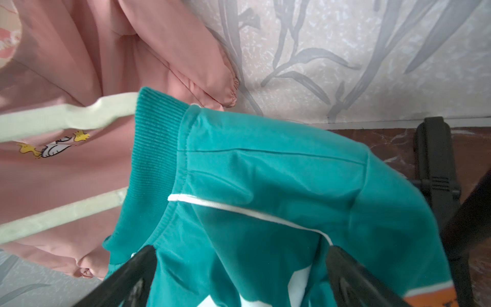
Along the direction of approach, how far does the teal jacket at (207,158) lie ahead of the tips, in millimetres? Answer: 54
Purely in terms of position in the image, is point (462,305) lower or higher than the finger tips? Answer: lower
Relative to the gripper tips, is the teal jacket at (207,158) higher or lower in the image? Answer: higher
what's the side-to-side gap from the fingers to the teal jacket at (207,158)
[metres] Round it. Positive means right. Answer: -0.03
